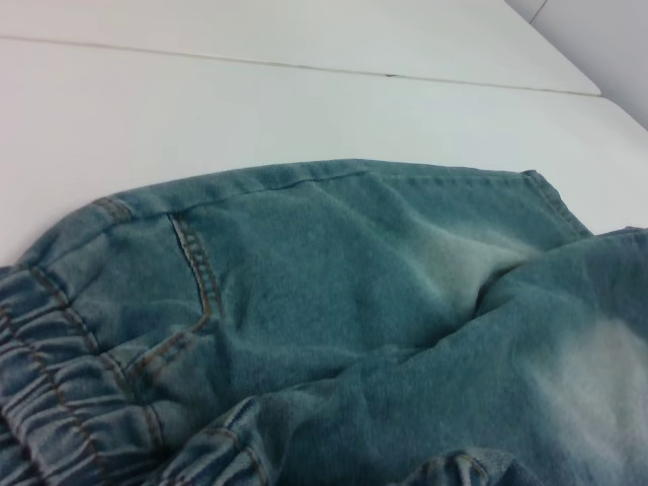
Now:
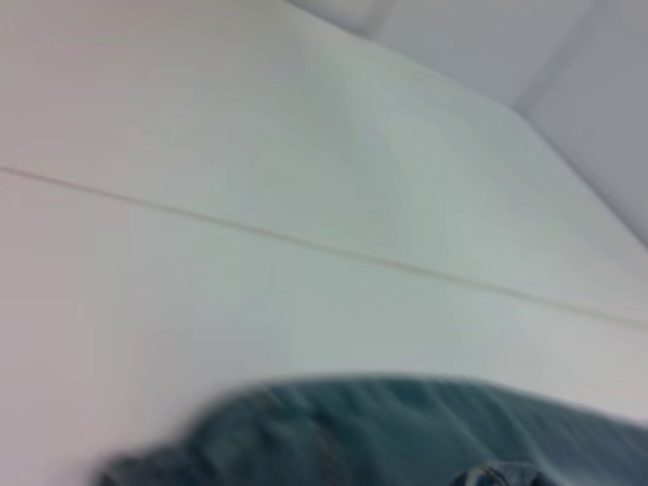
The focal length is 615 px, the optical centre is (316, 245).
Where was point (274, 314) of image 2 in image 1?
[114, 126]
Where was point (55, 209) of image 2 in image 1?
out of view
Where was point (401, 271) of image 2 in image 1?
[255, 64]
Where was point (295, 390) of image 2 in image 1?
[149, 194]
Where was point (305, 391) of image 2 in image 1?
[161, 193]
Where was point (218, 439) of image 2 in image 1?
[63, 252]
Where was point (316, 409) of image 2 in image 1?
[174, 208]
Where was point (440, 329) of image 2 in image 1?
[305, 115]
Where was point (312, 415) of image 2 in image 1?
[170, 214]
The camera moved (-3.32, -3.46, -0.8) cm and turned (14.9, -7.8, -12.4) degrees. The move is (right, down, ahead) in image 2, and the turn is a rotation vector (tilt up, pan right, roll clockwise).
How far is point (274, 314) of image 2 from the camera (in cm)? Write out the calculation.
In image 1: (114, 126)
Lens distortion: small
Corrected for the turn = (114, 126) rotated by (-14.9, 7.8, 12.4) degrees = (218, 258)
Parallax in x = 218 - 274 = -56 px
Pixels from centre = 218 - 316 = -98 px
Depth = (focal length * move right - pixels from centre * move ahead) / parallax = (615 * (-3.32) - (-98) * (-0.8)) / (-56) = (-2041.8 - 78.4) / (-56) = -2120.2 / (-56) = 37.9 cm
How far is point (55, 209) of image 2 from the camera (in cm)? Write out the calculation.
In image 1: out of view, so can't triangulate
Depth: about 35.3 cm
